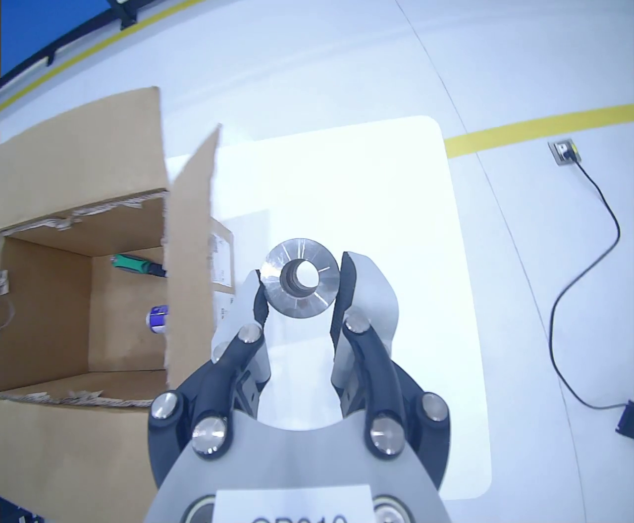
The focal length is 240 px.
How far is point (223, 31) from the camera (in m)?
1.36
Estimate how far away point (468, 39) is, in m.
1.10
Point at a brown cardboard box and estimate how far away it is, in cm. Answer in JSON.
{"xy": [84, 195], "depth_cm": 27.8}
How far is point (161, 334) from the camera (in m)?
0.40
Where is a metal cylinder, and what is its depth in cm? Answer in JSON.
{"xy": [291, 296], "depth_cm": 10.9}
